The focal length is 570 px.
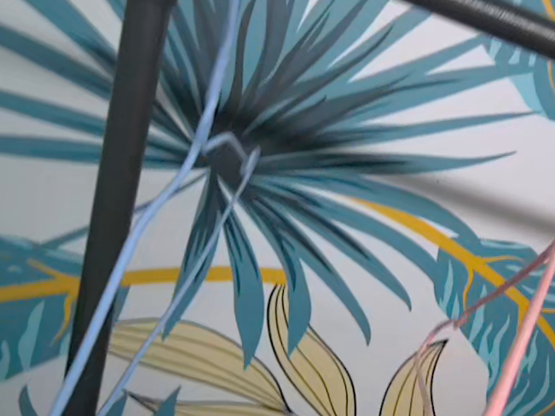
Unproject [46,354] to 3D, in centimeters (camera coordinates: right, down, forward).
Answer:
(-20.4, 12.8, 57.3)

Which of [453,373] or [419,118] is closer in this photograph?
[419,118]

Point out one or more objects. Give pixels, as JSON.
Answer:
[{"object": "bare pink hanger", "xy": [504, 392]}]

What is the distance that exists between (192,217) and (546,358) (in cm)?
43.7

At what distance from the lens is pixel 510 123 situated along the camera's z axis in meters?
0.56

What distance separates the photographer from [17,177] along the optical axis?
20.95 inches

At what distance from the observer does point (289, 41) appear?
0.52 meters

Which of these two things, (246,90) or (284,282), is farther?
(284,282)

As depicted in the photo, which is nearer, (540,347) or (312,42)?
(312,42)

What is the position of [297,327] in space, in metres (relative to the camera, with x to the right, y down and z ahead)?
(0.025, 0.117, 0.592)

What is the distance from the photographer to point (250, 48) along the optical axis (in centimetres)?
52.2

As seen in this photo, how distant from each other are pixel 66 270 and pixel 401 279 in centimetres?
31.6

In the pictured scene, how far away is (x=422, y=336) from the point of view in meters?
0.61

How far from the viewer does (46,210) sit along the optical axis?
0.54 metres

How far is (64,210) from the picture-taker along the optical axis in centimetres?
54.3

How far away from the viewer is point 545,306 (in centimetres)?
61.7

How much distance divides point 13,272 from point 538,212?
51.1 cm

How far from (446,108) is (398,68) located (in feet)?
0.20
